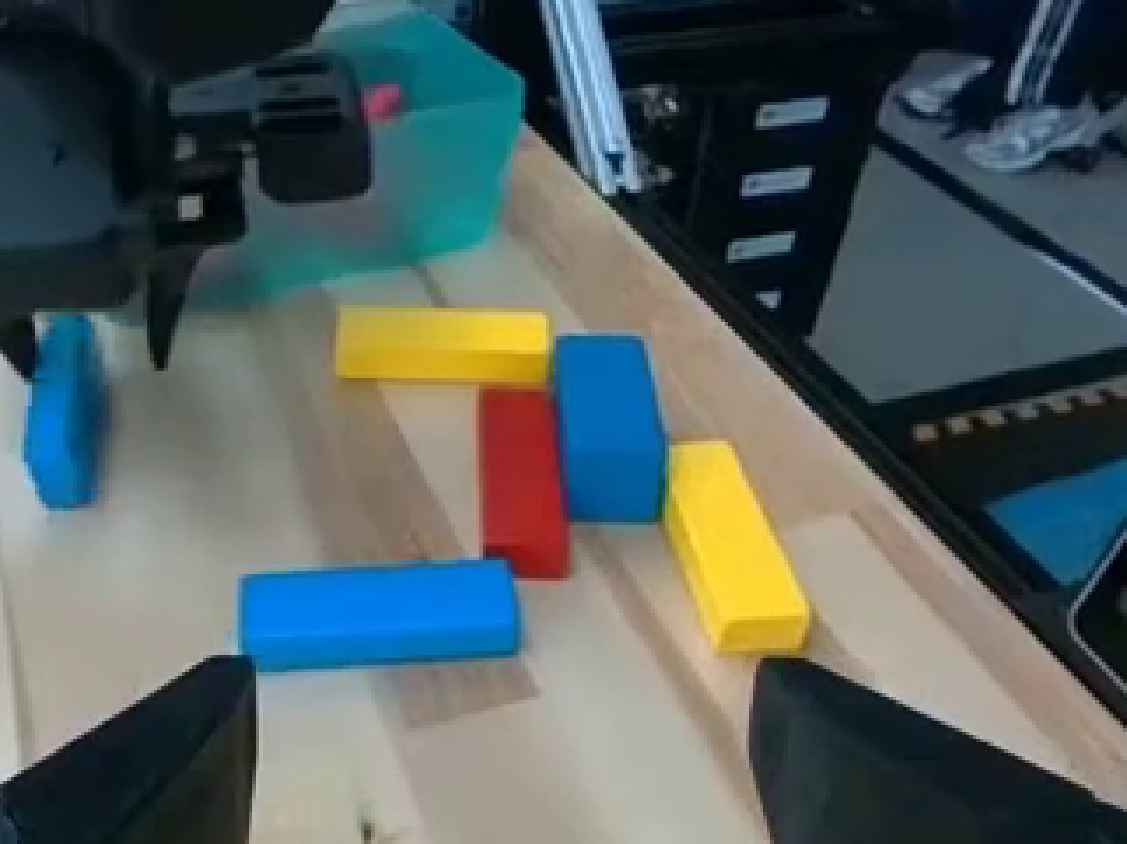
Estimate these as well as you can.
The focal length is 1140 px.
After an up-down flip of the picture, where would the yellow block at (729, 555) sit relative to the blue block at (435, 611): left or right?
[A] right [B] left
A
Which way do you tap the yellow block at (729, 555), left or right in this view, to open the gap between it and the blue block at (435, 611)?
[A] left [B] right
B
